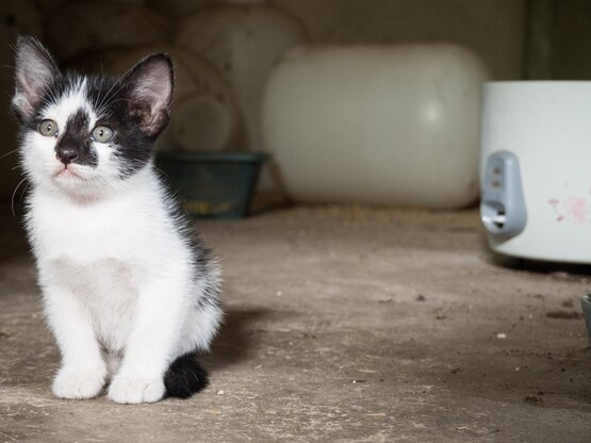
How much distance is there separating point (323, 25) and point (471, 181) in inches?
74.7

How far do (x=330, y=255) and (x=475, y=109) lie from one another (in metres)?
1.57

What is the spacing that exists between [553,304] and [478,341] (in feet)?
1.83

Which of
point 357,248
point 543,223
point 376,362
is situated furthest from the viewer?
point 357,248

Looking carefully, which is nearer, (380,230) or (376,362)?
(376,362)

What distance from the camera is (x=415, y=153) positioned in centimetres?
481

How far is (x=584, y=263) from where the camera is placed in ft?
10.3

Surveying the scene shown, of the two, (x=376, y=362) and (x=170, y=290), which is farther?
(x=376, y=362)

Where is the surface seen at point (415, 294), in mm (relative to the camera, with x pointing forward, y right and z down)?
(2844, 377, 229)

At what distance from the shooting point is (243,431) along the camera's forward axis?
153 centimetres

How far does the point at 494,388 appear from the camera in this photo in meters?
1.85

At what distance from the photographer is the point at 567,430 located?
1.57 m

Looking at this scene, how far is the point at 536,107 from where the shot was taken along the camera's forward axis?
10.1 feet

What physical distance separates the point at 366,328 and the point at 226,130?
3.30 metres

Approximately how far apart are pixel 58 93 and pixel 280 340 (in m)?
0.84

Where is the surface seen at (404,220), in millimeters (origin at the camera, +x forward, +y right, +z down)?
(4669, 559, -3)

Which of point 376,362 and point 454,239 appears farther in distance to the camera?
point 454,239

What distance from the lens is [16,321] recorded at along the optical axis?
2.39 metres

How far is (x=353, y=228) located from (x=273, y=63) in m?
1.84

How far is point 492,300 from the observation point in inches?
109

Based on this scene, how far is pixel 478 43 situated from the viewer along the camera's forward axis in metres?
6.00

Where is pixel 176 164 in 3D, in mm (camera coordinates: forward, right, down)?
(4632, -611, -292)

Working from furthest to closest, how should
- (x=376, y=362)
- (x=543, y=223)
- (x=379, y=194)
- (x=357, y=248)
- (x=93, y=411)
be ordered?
1. (x=379, y=194)
2. (x=357, y=248)
3. (x=543, y=223)
4. (x=376, y=362)
5. (x=93, y=411)
